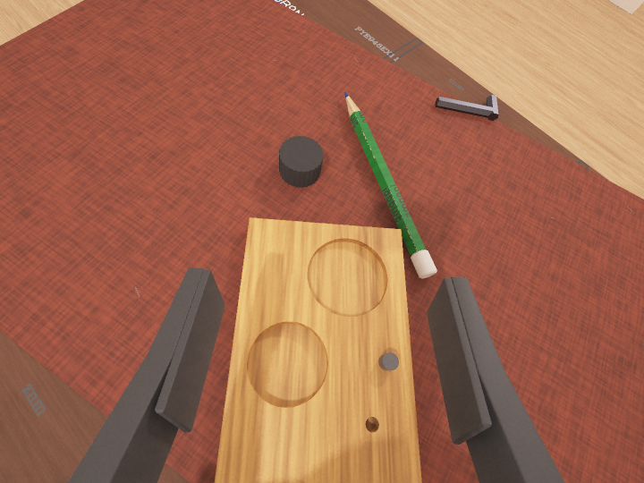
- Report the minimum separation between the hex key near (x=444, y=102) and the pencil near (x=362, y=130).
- About 5.9 cm.
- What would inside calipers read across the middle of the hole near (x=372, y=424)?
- About 0.6 cm.
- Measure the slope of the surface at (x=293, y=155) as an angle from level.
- About 0 degrees.
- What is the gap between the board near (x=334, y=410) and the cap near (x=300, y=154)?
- About 2.8 cm.
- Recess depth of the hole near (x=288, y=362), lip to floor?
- About 0.6 cm.
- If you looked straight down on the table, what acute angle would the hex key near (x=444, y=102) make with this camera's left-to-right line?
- About 8 degrees.
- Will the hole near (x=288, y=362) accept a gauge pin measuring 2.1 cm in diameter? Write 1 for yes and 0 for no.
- 1
